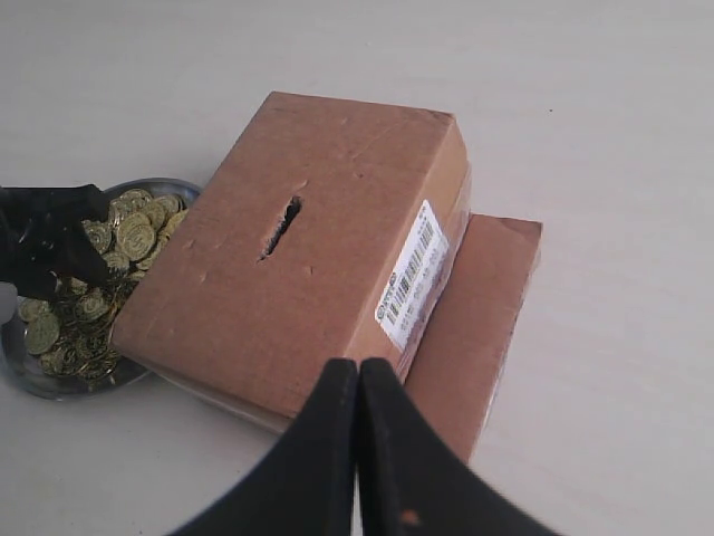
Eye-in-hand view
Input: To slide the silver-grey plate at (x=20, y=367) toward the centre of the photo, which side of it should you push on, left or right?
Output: left
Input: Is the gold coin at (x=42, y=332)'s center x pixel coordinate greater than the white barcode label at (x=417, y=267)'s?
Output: no
